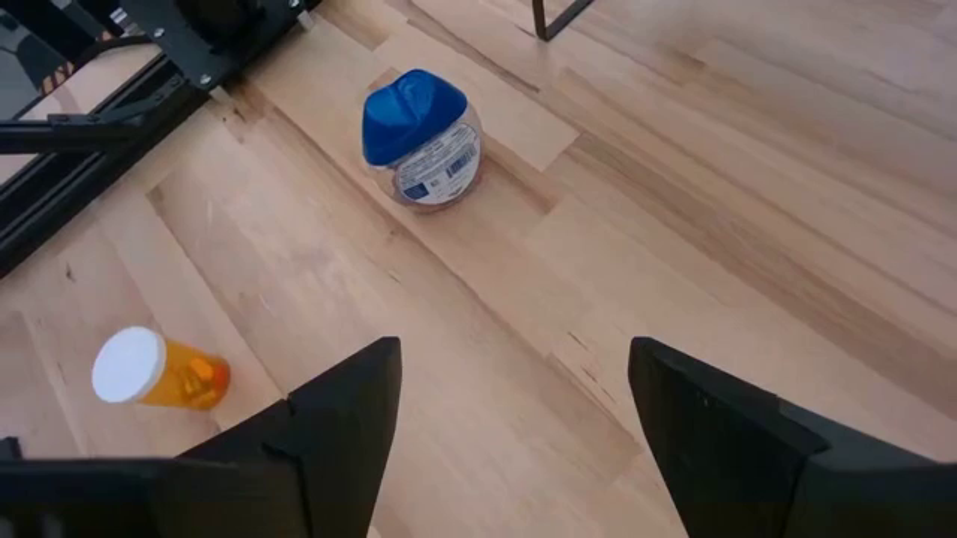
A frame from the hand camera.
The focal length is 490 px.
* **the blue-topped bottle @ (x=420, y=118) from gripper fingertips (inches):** 7.8
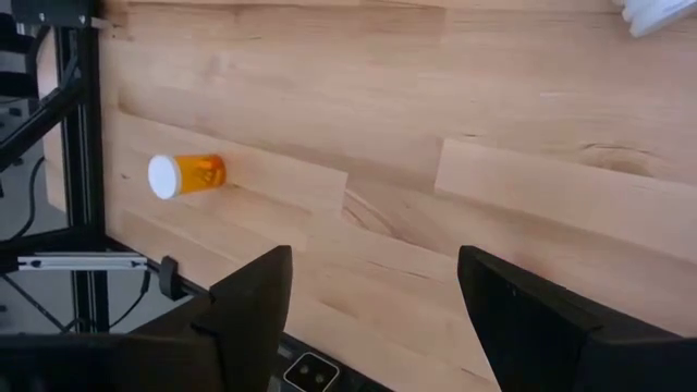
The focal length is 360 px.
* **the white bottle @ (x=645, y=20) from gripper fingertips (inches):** 7.6
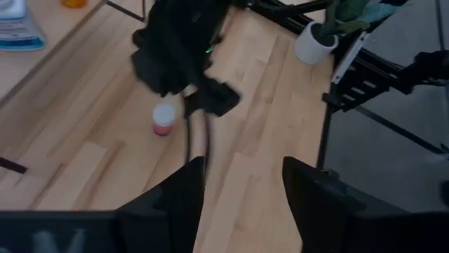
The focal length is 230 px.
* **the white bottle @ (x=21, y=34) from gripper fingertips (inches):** 13.2
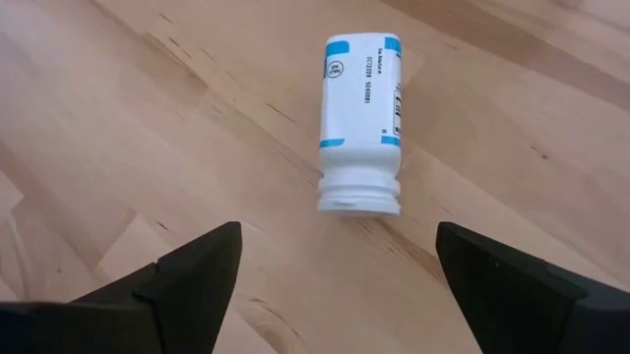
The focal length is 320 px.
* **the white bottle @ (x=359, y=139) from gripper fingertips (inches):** 1.8
